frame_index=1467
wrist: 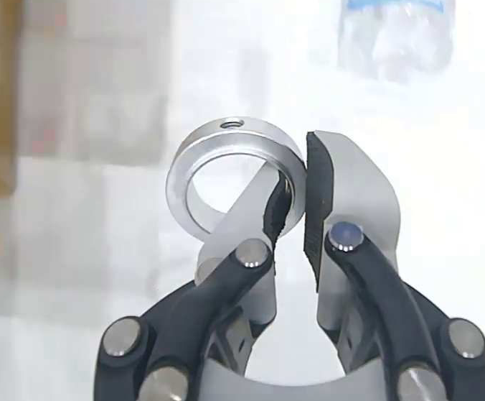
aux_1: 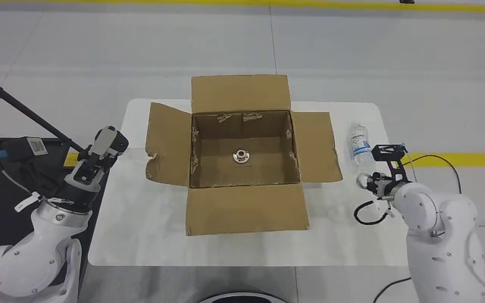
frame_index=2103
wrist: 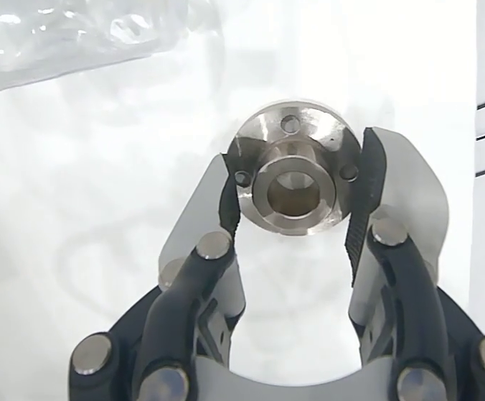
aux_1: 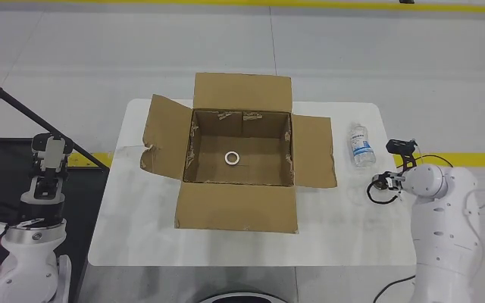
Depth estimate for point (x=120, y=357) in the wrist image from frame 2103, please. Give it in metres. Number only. 0.080
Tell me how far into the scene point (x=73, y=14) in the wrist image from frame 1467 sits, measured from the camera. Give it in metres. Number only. 0.269
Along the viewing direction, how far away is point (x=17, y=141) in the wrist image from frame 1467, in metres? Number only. 0.296
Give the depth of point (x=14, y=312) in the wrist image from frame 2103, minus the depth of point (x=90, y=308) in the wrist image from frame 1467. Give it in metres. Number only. -0.090
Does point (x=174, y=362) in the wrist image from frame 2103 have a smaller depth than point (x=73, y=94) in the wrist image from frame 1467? yes
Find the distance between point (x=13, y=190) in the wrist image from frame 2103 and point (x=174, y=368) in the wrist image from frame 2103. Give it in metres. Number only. 0.140
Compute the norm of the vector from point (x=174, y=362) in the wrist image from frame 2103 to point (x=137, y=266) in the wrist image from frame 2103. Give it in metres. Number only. 0.116
